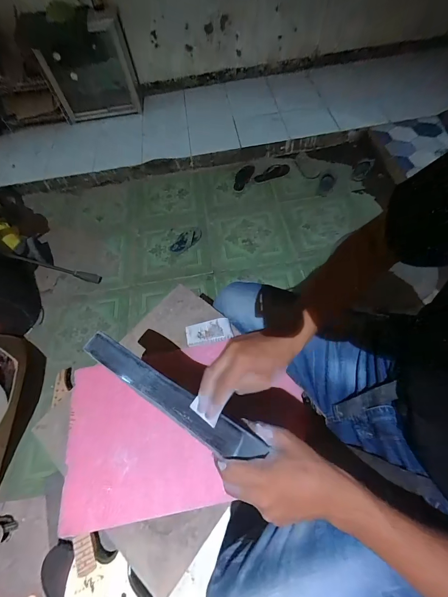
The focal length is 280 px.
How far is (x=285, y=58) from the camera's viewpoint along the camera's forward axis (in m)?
1.74

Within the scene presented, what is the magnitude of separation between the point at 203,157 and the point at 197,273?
72.7 cm

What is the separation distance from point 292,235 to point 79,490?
1268 millimetres

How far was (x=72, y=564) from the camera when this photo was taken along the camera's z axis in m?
0.80

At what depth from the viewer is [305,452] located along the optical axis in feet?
1.09

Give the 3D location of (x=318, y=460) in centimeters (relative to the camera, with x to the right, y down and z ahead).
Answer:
(10.8, 18.6, 32.5)

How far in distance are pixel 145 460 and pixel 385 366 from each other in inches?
20.33

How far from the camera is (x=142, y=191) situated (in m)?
1.62

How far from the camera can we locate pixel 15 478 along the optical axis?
965 mm

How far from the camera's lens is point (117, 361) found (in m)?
0.45

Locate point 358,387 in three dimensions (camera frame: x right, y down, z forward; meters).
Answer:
(0.227, 0.151, 0.479)

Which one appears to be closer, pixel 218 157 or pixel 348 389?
pixel 348 389

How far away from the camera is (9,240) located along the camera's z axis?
126.1cm

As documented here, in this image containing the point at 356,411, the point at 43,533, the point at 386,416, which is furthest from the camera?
the point at 43,533

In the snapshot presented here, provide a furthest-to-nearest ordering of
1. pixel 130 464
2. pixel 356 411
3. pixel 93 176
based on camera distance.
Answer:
pixel 93 176 > pixel 130 464 > pixel 356 411

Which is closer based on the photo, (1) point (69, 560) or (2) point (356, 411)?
(2) point (356, 411)

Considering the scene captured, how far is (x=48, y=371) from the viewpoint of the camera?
1123mm

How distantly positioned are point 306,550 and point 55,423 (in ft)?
1.92

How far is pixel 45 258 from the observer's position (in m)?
1.39

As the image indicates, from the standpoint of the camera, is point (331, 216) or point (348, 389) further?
point (331, 216)

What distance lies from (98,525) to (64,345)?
78.2cm

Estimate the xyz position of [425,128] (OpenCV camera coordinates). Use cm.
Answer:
(106.5, -89.9, 149.3)

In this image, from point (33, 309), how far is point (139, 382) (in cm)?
106.1
